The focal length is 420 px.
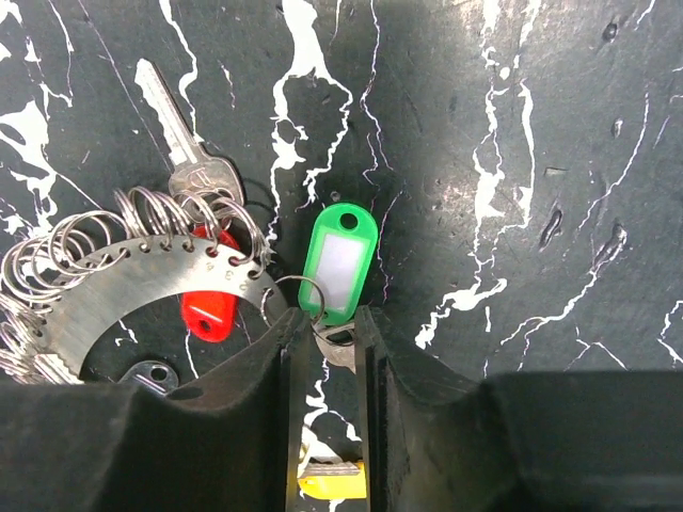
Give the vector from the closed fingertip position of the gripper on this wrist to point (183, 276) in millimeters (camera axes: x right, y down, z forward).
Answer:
(-49, -11, 0)

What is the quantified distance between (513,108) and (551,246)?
0.158 feet

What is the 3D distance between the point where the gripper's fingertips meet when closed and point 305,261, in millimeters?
17

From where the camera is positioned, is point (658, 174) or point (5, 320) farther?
point (5, 320)

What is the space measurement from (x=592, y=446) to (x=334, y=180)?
0.115 meters

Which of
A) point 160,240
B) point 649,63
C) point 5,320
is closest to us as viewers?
point 649,63

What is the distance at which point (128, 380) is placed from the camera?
0.186m

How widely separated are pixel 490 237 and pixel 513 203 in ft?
0.044

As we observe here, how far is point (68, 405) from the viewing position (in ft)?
0.107

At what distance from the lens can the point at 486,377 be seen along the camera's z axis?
0.548 feet

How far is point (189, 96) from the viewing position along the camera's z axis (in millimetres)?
128

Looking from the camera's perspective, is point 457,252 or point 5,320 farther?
point 5,320

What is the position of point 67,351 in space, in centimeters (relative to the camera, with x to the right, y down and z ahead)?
(-11.6, 3.9, 17.6)

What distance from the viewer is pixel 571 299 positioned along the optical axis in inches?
5.81

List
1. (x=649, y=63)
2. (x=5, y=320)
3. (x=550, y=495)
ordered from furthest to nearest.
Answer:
1. (x=5, y=320)
2. (x=649, y=63)
3. (x=550, y=495)

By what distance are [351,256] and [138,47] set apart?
9.1cm

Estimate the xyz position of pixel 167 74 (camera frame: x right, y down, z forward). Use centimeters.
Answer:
(-5.3, -5.6, 12.6)

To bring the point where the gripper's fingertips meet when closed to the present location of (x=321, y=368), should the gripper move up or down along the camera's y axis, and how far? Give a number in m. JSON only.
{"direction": "down", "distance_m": 0.028}

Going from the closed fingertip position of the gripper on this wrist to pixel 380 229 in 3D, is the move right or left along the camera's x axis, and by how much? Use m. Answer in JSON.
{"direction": "right", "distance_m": 0.021}

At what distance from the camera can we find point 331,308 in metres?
0.153

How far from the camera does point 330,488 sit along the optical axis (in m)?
0.201

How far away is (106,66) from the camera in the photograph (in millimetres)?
127

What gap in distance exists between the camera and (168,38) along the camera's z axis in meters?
0.121

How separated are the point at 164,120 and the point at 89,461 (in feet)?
0.407

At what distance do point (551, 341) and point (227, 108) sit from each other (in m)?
0.140

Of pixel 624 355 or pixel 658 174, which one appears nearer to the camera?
pixel 658 174

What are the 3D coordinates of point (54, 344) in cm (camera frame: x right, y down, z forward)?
(-12.0, 3.5, 17.4)
